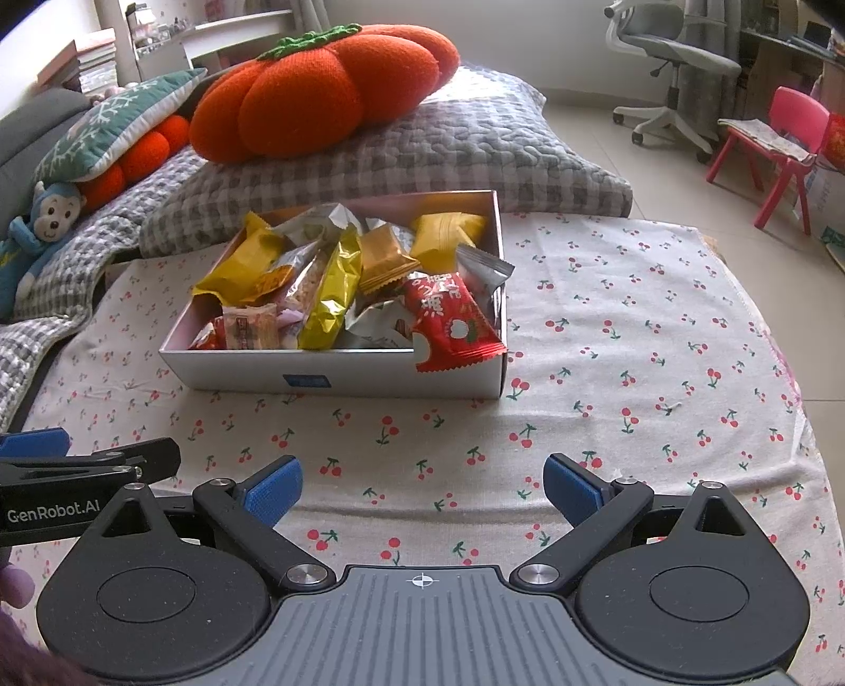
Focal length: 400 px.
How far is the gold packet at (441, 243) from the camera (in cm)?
29.7
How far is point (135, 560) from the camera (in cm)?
4.9
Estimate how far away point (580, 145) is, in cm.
130.0
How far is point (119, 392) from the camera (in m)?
0.30
